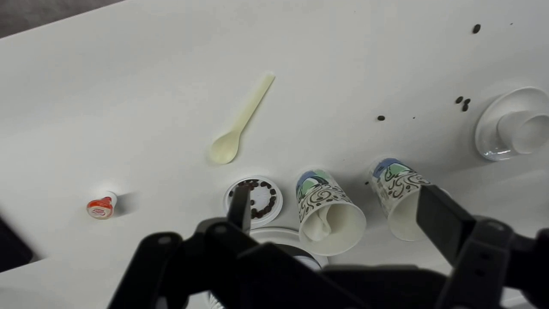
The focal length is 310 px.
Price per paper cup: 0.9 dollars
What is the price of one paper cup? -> 0.9 dollars
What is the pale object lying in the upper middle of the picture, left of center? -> A spoon
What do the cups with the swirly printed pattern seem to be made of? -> Paper
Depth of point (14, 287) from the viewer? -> 52.0 cm
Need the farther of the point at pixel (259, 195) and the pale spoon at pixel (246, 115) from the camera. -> the point at pixel (259, 195)
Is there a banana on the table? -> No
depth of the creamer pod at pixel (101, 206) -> 43.3 cm
